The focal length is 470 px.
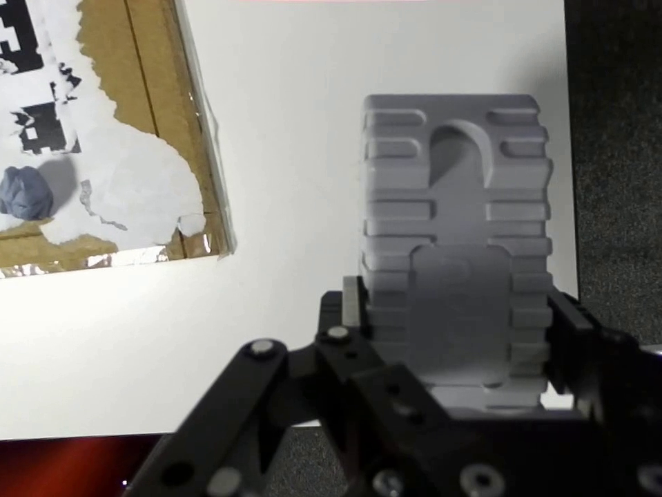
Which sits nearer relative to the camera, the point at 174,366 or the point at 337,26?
the point at 337,26

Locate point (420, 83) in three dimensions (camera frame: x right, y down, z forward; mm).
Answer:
(46, -85, 242)

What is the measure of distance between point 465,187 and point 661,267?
1.01 metres

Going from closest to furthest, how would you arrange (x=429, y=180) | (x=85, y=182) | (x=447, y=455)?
1. (x=447, y=455)
2. (x=429, y=180)
3. (x=85, y=182)

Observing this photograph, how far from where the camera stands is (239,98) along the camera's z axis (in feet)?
0.86

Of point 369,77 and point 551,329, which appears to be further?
point 369,77

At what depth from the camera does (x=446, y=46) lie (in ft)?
0.77

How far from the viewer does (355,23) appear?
0.791 feet

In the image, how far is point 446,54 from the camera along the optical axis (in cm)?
23.6

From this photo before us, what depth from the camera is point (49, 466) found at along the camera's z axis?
0.51m

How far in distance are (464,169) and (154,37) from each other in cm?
20.4

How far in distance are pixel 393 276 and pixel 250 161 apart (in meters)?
0.16

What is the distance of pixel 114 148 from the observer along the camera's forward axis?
0.28m

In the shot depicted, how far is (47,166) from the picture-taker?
293 mm

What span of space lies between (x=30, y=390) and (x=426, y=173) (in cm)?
34.2

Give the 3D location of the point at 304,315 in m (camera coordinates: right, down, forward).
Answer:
(-0.016, 0.041, 0.290)

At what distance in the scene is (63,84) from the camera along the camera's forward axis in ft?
0.91

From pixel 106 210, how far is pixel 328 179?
0.14 metres

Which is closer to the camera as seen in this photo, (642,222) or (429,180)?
(429,180)

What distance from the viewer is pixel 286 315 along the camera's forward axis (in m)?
0.29

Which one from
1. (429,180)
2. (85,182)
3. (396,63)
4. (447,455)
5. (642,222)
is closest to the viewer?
(447,455)

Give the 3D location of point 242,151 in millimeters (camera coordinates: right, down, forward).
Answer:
(-50, -55, 271)

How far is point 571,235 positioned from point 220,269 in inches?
7.95
